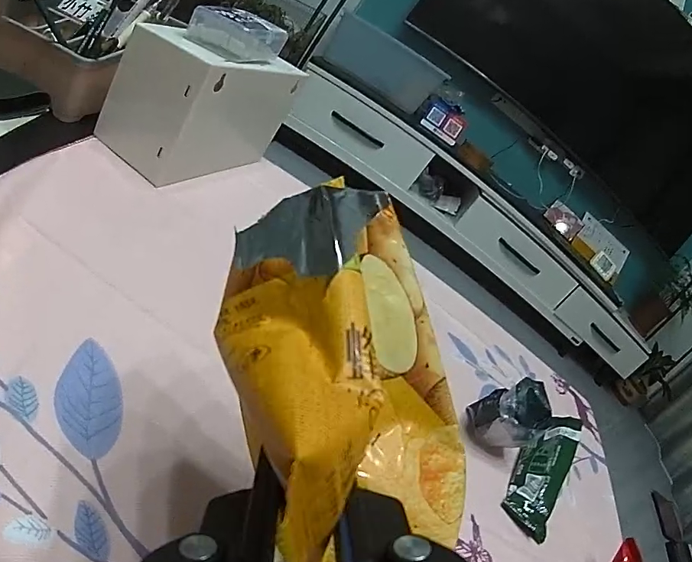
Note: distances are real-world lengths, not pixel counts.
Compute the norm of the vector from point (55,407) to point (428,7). approx. 204 centimeters
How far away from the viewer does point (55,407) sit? approx. 18 centimeters
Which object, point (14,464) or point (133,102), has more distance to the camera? point (133,102)
